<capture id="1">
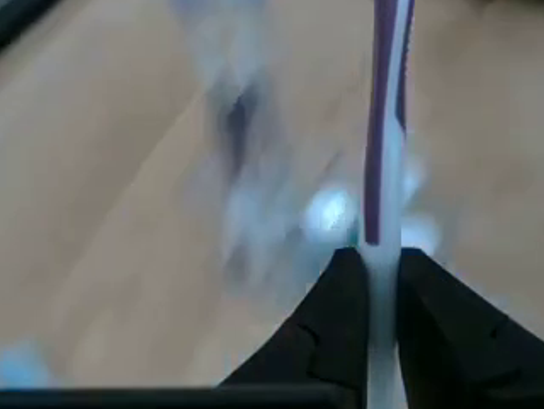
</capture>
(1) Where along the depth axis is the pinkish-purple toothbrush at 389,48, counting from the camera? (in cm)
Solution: 9.6
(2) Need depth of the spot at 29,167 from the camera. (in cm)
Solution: 38.0
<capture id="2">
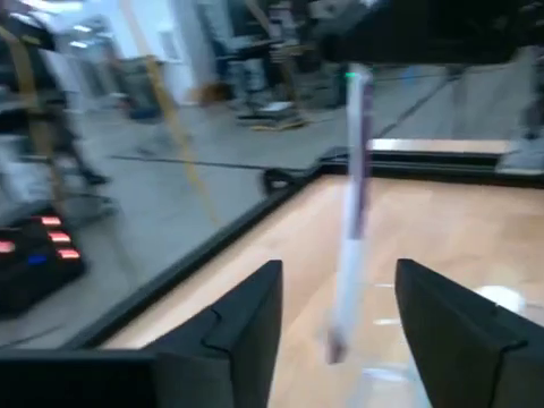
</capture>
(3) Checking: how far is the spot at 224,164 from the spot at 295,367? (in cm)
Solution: 337.8
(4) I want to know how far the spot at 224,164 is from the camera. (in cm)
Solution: 359.8
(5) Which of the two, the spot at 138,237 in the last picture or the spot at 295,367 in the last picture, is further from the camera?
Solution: spot at 138,237 in the last picture
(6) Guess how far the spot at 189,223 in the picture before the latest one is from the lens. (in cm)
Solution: 35.3
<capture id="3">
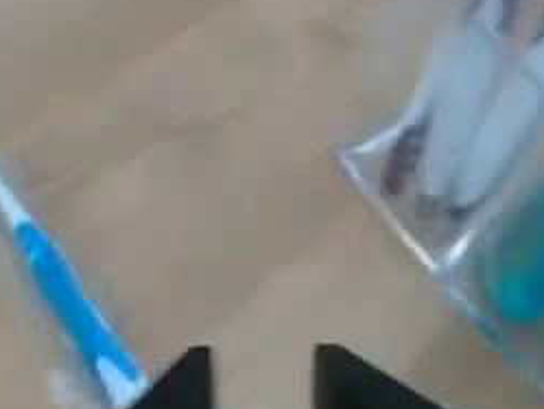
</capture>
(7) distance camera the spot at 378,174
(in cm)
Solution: 26.3
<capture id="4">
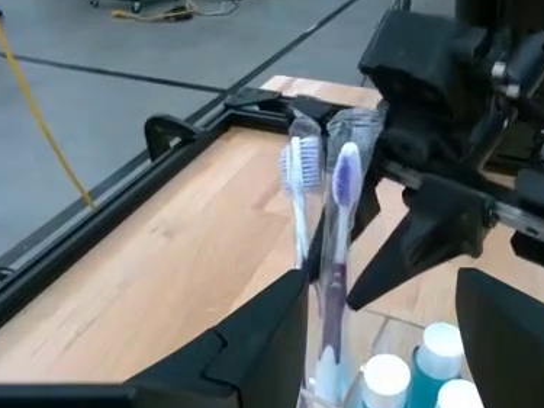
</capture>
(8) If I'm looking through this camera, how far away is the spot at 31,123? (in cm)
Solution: 258.5
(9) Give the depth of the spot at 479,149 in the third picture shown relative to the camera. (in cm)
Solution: 20.7
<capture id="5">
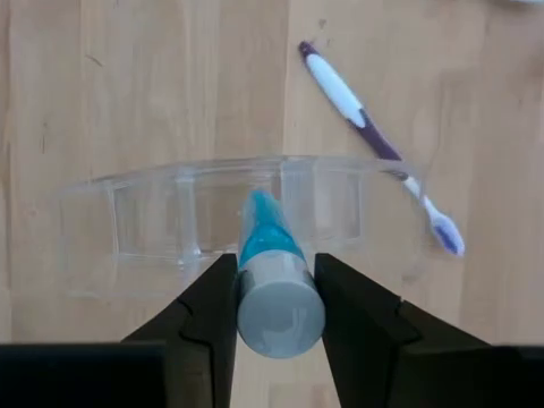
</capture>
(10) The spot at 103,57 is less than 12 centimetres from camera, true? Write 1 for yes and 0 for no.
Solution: 0
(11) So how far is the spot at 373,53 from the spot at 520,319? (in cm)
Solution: 22.8
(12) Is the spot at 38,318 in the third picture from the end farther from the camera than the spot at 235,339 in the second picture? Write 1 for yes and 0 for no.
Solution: 1
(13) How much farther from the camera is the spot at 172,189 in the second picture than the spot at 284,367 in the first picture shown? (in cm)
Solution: 323.0
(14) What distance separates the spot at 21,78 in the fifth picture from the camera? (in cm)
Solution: 22.8
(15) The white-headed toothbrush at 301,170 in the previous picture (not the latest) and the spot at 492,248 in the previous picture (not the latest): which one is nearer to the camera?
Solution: white-headed toothbrush at 301,170 in the previous picture (not the latest)
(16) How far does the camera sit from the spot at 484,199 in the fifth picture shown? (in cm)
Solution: 28.0
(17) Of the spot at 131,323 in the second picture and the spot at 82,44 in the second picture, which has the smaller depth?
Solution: spot at 131,323 in the second picture
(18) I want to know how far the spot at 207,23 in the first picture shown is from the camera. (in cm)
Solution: 46.2
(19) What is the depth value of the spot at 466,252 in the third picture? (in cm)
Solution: 23.1
